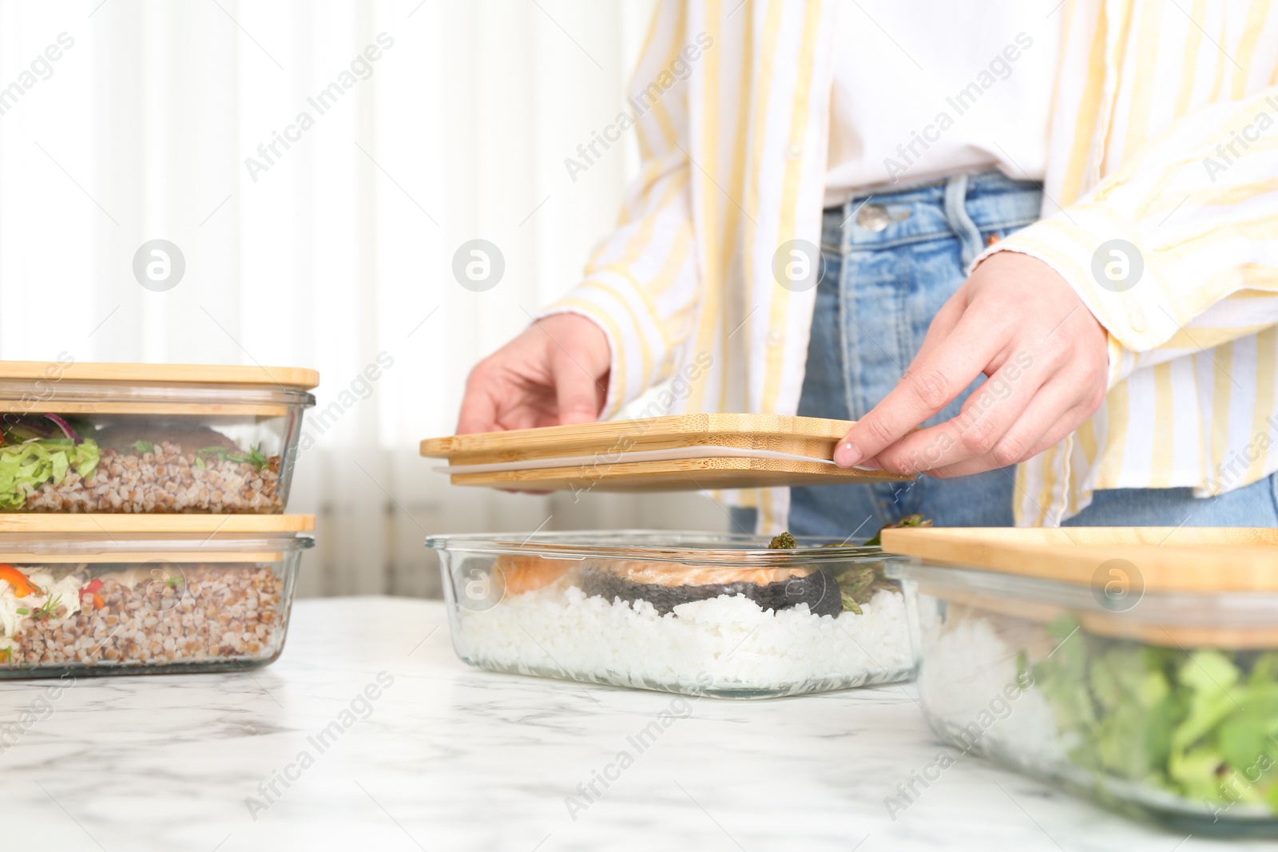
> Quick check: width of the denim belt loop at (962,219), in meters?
0.012
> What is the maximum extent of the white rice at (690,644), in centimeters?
19.2
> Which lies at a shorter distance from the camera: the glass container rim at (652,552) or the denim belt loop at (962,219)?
glass container rim
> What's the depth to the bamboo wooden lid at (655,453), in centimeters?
60.9
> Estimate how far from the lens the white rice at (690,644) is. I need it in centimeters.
60.2
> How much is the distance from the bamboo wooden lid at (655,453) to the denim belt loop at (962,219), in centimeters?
27.1
